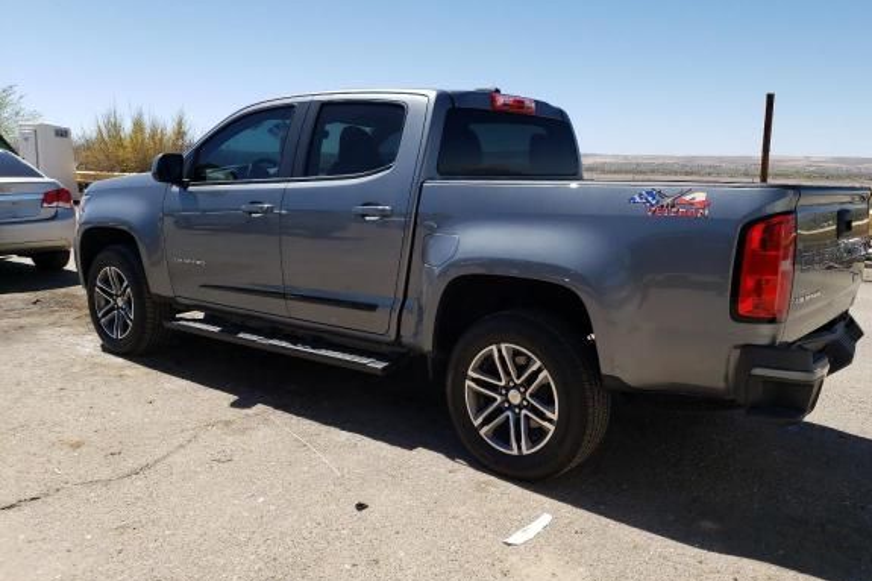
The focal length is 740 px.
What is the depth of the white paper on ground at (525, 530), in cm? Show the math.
Edge pixels: (506, 545), (552, 515)
Physical size ≈ 23.1 cm
Size in the image = √((552 - 506)² + (545 - 515)²) = 55 px
Distance from the camera = focal length × physical size / size in the image = 740 × 23.1 / 55 = 310.8 cm
